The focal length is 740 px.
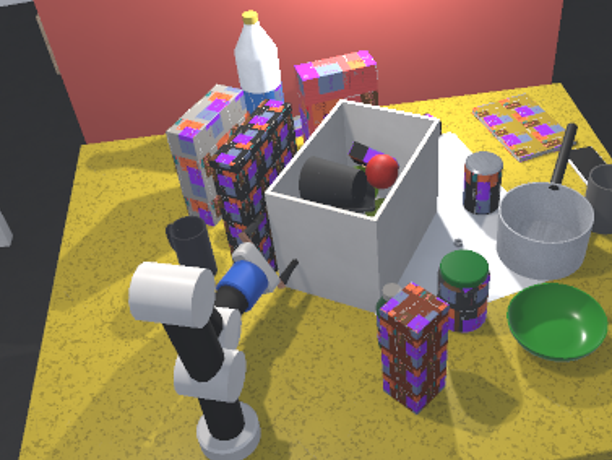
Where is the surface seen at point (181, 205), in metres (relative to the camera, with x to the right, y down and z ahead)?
(-0.260, -0.050, 1.586)

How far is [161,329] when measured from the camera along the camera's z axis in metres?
1.333

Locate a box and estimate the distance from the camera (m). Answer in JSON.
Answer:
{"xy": [414, 347], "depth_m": 1.034}

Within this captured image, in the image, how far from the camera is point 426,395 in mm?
1133

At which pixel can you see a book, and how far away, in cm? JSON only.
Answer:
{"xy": [521, 127], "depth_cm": 165.7}

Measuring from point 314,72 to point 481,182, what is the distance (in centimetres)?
41.6

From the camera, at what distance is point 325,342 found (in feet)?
4.171

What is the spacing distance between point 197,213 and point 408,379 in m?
0.618

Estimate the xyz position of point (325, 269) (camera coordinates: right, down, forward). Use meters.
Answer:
(0.034, 0.068, 1.291)

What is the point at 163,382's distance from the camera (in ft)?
4.084

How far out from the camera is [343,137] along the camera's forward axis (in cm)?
146.4

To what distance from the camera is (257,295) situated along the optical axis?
119.4cm

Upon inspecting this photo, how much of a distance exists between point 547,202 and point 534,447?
51.5 cm

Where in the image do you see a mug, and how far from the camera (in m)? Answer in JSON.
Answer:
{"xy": [609, 200], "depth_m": 1.339}

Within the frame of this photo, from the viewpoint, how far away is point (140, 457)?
3.752ft

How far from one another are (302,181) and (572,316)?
0.517 metres

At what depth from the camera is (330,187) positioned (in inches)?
49.14
